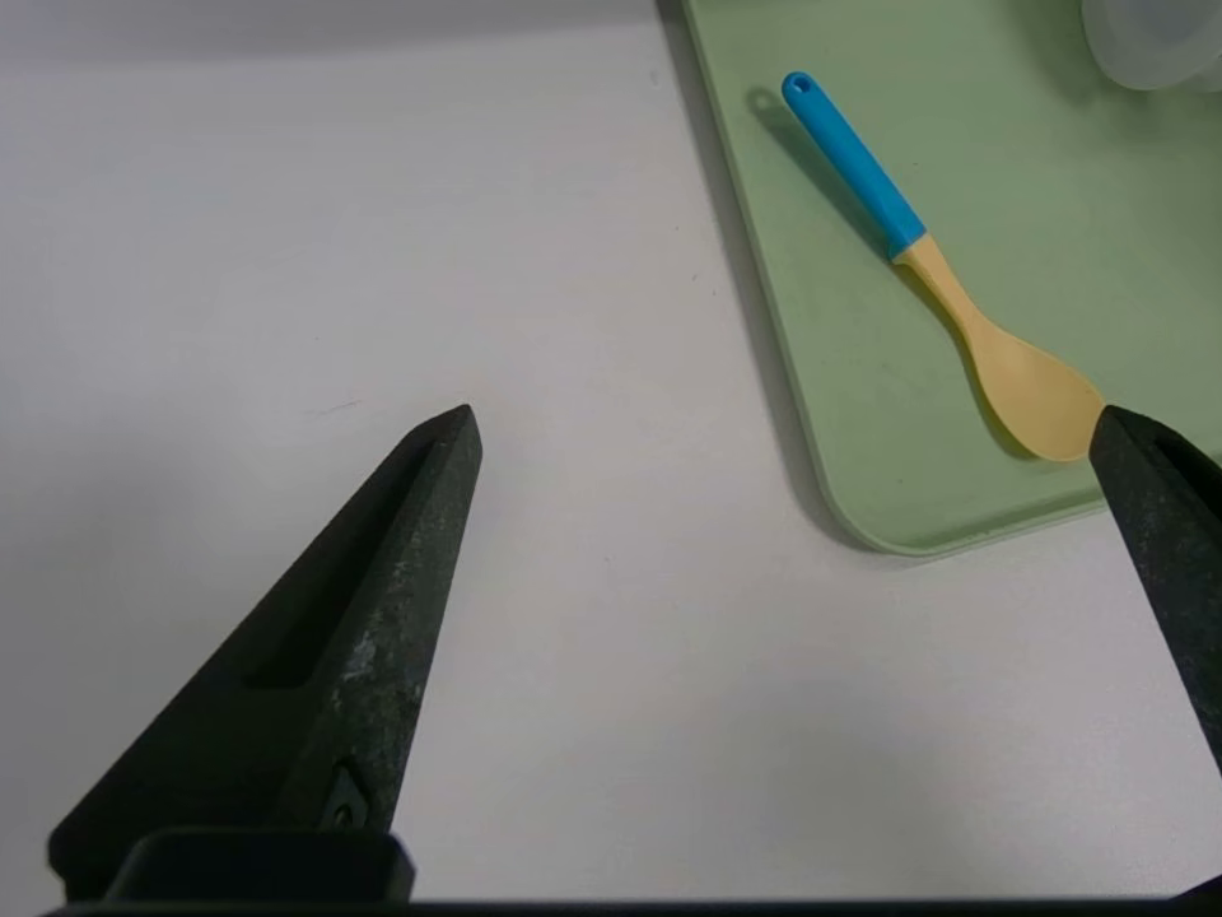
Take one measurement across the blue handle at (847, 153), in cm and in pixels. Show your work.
Physical size ≈ 7.9 cm
Edges: (793, 73), (910, 245)
Size in pixels = √((910 − 793)² + (245 − 73)²) = 208 px
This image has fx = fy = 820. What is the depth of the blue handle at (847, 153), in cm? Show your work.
Distance from the camera = focal length × physical size / size in pixels = 820 × 7.9 / 208 = 31.1 cm
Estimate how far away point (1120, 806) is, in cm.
30.0
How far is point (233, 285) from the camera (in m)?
0.27
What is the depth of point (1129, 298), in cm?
34.6
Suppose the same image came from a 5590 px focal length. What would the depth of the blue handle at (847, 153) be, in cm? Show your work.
Distance from the camera = focal length × physical size / size in pixels = 5590 × 7.9 / 208 = 212.3 cm
